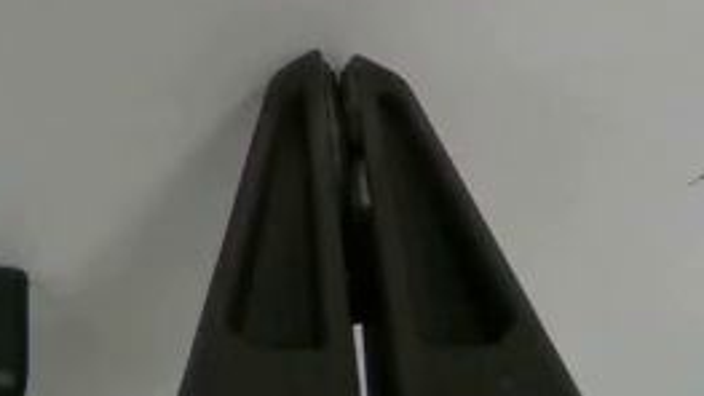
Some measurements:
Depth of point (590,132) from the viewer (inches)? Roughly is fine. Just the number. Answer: 6
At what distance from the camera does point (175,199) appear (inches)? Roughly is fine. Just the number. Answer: 5
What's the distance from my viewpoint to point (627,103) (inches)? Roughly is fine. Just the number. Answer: 6
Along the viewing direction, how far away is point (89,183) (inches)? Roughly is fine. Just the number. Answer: 5
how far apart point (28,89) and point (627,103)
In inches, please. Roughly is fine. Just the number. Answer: 4
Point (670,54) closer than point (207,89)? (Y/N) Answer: N
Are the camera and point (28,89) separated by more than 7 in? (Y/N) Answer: N
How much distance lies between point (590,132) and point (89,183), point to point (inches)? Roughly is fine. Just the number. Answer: 3
